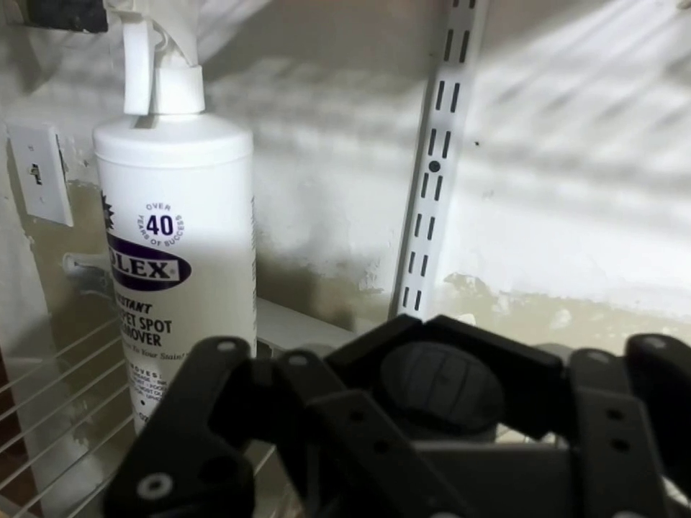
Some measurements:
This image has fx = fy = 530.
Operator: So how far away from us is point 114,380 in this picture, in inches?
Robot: 26.6
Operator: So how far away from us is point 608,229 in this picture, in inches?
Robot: 14.7
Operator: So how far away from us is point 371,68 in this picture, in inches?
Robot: 15.2
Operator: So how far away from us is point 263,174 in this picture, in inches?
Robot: 18.1
